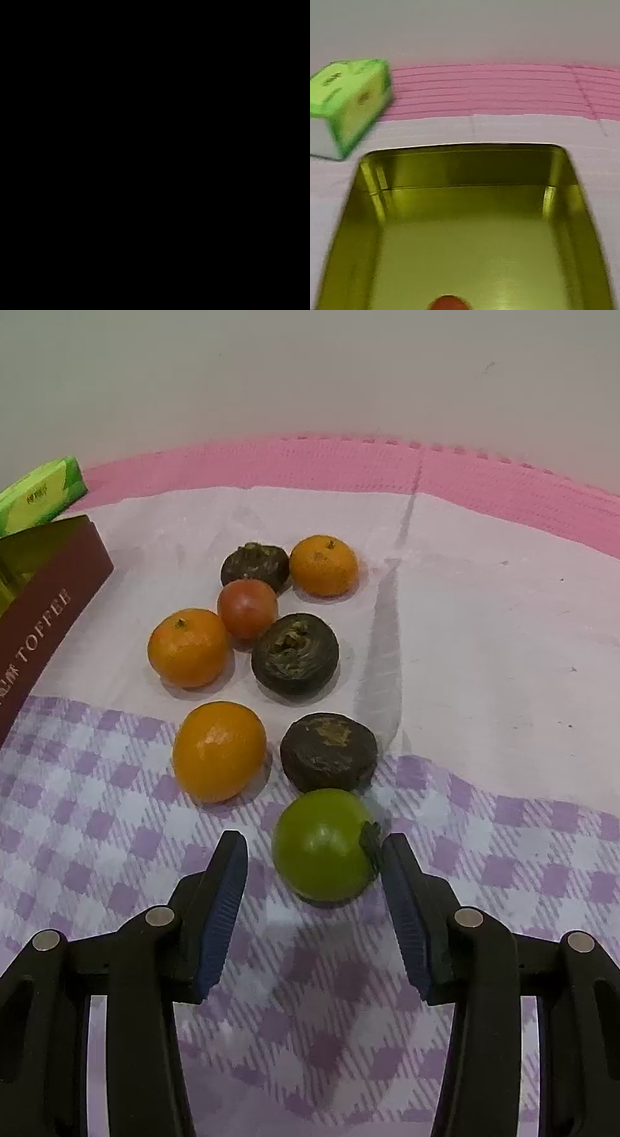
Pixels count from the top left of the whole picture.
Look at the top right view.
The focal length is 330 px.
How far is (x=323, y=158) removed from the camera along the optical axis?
1.171 feet

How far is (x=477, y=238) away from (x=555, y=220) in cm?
6.9

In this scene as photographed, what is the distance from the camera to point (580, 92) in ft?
1.439

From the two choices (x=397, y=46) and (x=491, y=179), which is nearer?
(x=491, y=179)

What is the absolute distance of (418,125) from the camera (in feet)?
1.289

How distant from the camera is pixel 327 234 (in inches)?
10.62

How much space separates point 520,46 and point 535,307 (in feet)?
1.277

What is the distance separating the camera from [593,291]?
196 millimetres

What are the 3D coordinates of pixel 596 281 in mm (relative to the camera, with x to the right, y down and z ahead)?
(87, 77, 194)

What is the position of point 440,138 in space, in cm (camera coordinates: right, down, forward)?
(-2.7, -1.9, 37.0)

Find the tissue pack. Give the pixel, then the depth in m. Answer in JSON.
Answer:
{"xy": [336, 106], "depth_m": 0.328}

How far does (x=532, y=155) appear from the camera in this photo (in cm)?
28.0

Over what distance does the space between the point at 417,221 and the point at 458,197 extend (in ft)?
0.139

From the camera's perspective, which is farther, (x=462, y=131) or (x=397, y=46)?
(x=397, y=46)

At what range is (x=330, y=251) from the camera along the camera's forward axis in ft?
0.654

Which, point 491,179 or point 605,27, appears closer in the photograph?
point 491,179

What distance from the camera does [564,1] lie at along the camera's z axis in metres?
0.440

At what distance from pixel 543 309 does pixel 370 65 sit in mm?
331
